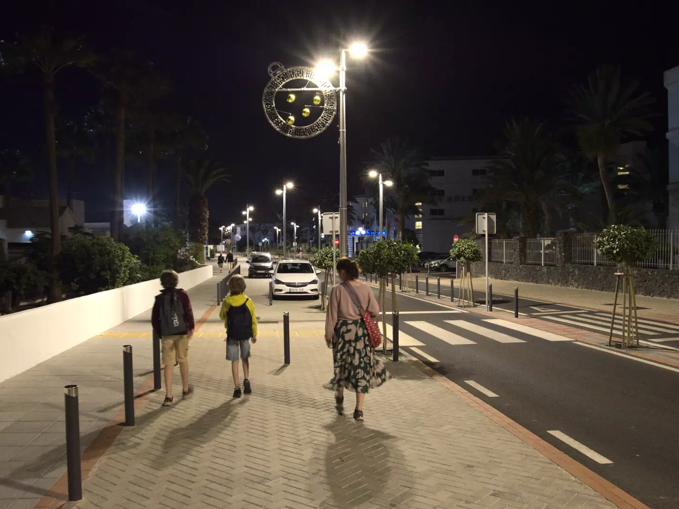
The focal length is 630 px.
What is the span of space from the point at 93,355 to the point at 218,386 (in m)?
3.66

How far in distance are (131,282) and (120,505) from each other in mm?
19317

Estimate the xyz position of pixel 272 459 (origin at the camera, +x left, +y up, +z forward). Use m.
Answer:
(0.60, -1.85, 5.64)

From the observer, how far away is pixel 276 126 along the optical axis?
41.8 feet

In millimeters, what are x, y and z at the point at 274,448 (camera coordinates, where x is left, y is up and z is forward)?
(615, -1842, 5953)

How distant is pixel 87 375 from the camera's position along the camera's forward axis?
9.34 m

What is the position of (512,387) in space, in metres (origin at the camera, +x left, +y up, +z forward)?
(-2.46, -1.88, 8.92)

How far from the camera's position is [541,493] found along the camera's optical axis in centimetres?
490

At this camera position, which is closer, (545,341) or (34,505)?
(34,505)

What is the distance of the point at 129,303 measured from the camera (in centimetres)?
1739

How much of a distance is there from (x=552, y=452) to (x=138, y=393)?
5.23 m

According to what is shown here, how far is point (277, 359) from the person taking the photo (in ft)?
35.7

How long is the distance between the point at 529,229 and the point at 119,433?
36.9 metres

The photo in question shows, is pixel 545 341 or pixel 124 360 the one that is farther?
pixel 545 341

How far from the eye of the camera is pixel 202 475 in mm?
5232

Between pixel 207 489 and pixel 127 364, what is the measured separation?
86.9 inches

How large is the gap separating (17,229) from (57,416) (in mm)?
54057

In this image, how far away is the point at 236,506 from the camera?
462 centimetres

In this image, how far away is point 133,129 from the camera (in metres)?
47.0

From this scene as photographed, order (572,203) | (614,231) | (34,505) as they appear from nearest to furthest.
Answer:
(34,505) < (614,231) < (572,203)

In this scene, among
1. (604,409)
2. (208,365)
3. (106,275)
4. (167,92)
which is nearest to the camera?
(604,409)

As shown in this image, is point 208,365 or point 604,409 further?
point 208,365

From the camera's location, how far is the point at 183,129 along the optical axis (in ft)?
166
